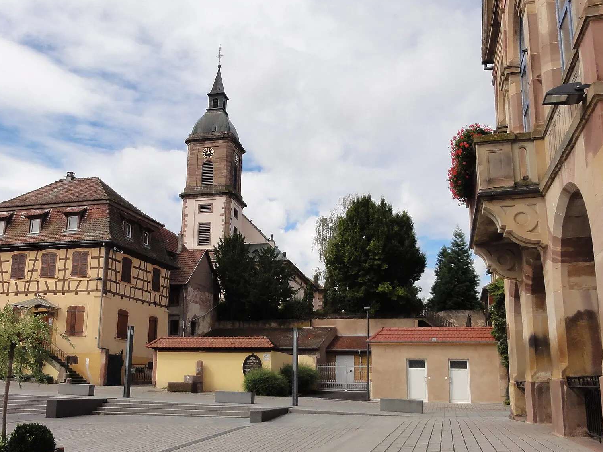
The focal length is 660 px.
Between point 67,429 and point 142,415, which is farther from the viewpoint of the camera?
point 142,415

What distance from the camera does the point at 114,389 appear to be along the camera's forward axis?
30.5 meters

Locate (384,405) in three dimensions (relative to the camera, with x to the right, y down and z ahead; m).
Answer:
(2.58, 5.62, 20.96)

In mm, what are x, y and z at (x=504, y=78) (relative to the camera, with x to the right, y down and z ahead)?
(4578, -3351, 15109)

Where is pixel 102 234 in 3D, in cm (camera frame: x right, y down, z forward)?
(-1147, 50, 3751)

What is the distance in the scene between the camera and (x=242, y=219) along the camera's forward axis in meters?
69.0

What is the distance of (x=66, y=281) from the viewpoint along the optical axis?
37.5 meters

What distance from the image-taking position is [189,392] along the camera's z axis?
97.3ft

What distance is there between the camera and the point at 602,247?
7292mm

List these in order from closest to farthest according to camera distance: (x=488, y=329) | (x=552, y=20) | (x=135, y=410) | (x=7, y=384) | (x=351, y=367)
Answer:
(x=7, y=384) → (x=552, y=20) → (x=135, y=410) → (x=488, y=329) → (x=351, y=367)

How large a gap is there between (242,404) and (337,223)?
33.7m

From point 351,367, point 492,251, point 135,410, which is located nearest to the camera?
point 492,251

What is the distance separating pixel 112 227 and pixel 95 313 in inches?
203

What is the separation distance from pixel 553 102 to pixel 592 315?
11.4 feet

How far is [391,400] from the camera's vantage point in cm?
2103

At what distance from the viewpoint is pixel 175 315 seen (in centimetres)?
4605

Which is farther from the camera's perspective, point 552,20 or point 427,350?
point 427,350

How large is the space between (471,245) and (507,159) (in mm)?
3398

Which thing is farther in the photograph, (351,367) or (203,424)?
(351,367)

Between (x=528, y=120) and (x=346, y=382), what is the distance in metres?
25.7

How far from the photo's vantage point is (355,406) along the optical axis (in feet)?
79.2

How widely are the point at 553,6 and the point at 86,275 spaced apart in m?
31.7

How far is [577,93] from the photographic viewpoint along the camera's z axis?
7.46 meters
